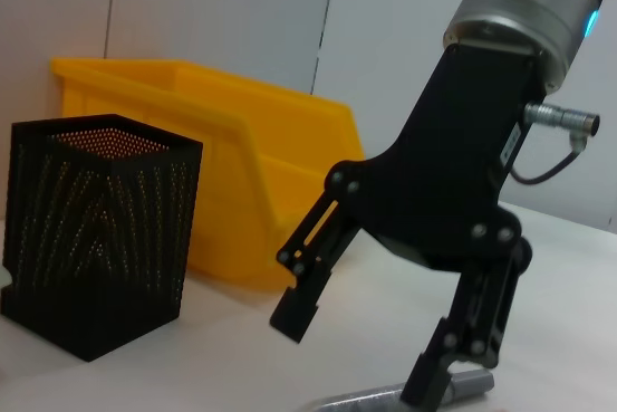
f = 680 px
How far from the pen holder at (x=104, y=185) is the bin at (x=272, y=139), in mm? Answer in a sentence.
In the real scene, the bin at (x=272, y=139) and the pen holder at (x=104, y=185) are separated by 252 millimeters, point to point.
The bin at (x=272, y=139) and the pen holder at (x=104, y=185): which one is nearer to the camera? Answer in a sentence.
Comparing how far the bin at (x=272, y=139) and the pen holder at (x=104, y=185) are from the camera, the nearer is the pen holder.
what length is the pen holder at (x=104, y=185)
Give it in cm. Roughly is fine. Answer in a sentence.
The estimated length of the pen holder at (x=104, y=185) is 14 centimeters.
